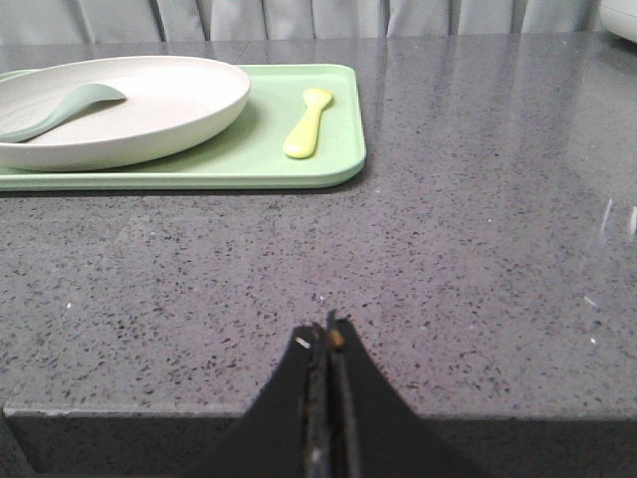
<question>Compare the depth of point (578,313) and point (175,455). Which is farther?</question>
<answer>Point (578,313).</answer>
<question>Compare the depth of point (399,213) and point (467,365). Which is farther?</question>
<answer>Point (399,213).</answer>
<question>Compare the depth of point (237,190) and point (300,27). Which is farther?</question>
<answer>Point (300,27).</answer>
